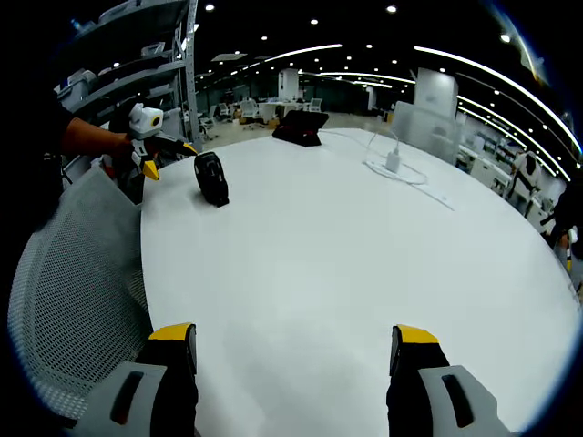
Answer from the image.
what is distance of pixel column 363, row 240 to the camera
0.262m
Is pixel column 325, row 199 more than 0.2m from where the picture was taken?
yes
How far does the camera sit from pixel column 214, row 161?
0.319m
whats closer to the camera pixel column 316, row 175 or pixel column 406, row 150
pixel column 316, row 175
